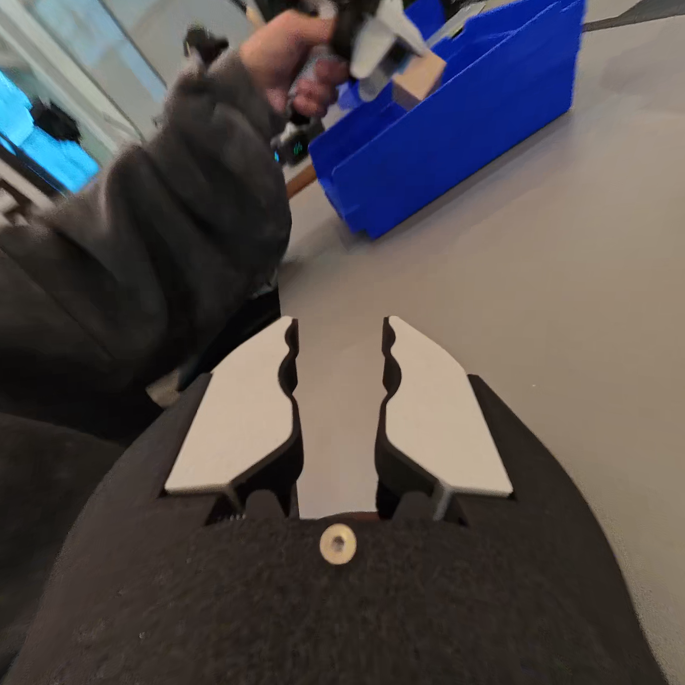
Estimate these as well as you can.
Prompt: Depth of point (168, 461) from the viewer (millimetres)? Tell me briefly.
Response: Measured from the camera, point (168, 461) is 66mm away.

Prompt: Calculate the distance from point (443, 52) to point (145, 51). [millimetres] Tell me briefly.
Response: Point (145, 51) lies at a distance from point (443, 52) of about 5178mm.

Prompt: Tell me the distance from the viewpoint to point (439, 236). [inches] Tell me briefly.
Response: Point (439, 236) is at a depth of 12.6in.

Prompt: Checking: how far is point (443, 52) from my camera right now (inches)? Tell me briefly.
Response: From the viewpoint of this photo, point (443, 52) is 16.8in away.

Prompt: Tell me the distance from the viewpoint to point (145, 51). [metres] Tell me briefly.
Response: The range from the camera to point (145, 51) is 3.598m.

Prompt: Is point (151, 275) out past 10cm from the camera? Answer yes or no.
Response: yes

